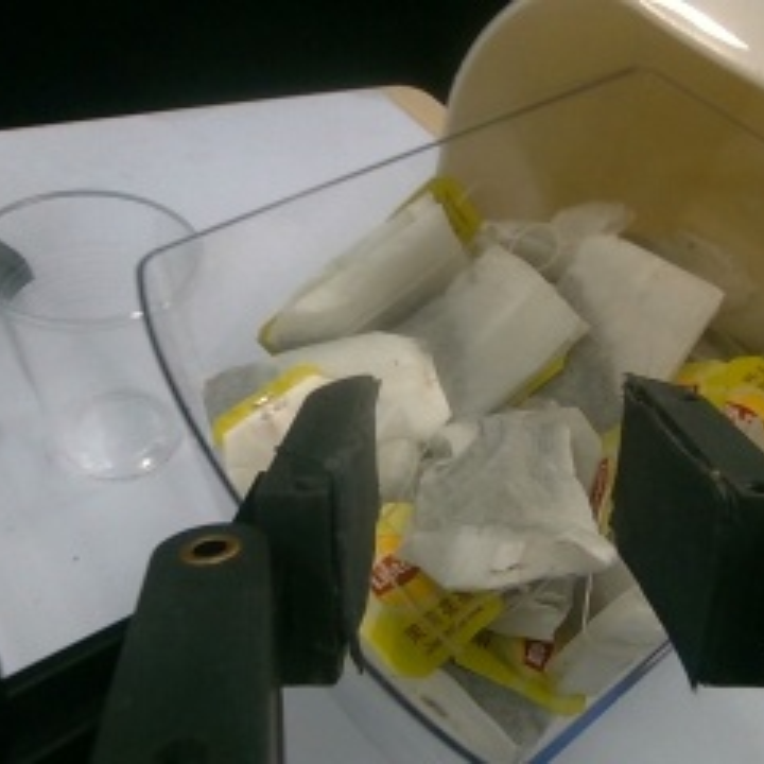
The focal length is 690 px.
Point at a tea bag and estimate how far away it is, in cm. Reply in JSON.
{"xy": [498, 326], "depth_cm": 17.5}
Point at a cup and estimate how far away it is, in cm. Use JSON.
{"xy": [55, 253], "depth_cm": 24.4}
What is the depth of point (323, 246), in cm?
17.1
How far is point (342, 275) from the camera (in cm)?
17.2
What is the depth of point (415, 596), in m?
0.14
